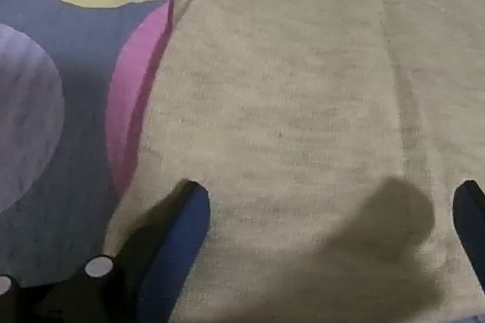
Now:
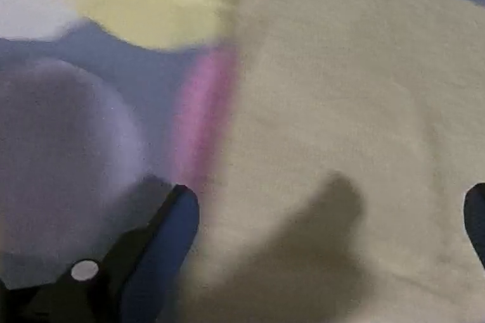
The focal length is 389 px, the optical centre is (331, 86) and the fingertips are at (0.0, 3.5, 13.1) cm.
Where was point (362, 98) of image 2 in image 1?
[329, 54]
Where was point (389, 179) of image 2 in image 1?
[361, 142]
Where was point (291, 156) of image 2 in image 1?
[244, 120]
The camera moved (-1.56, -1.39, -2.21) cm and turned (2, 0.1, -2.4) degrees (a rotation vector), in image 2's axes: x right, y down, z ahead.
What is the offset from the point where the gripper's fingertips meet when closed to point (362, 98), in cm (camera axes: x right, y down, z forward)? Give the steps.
Match in image 1: (329, 54)
Lens distortion: small
With the camera's turn undone = (329, 54) rotated by (-2, -0.1, 2.4) degrees = (329, 68)
Disparity in x = 329 - 362 = -33 px
Pixels from centre = 329 - 331 = -2 px
Depth = (focal length * move right - pixels from centre * move ahead) / disparity = (389 * (-1.56) - (-2) * (-2.21)) / (-33) = (-606.84 - 4.42) / (-33) = -611.26 / (-33) = 18.5 cm
Right of the camera = (x - centre x) * depth / focal length = (362 - 331) * 18.5 / 389 = 1.5 cm
Down from the camera = (y - centre y) * depth / focal length = (98 - 86) * 18.5 / 389 = 0.6 cm
From the fingertips = (right, down, depth) - fingertips = (1.5, 0.6, 18.5) - (0.0, 3.5, 13.1) = (1.5, -2.9, 5.4) cm
Would the fingertips close on that exact spot? no
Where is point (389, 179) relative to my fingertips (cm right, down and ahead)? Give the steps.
Match in image 1: (361, 142)
Lens distortion: small
With the camera's turn undone = (361, 142) rotated by (-2, -0.1, 2.4) degrees = (358, 157)
Disparity in x = 358 - 389 = -31 px
Pixels from centre = 358 - 331 = 27 px
Depth = (focal length * move right - pixels from centre * move ahead) / disparity = (389 * (-1.56) - 27 * (-2.21)) / (-31) = (-606.84 - (-59.67)) / (-31) = -547.17 / (-31) = 17.7 cm
Right of the camera: about 2.7 cm
Down from the camera: about 4.4 cm
From the fingertips = (right, down, depth) - fingertips = (2.7, 4.4, 17.7) - (0.0, 3.5, 13.1) = (2.7, 0.9, 4.6) cm
Would the fingertips close on that exact spot? no
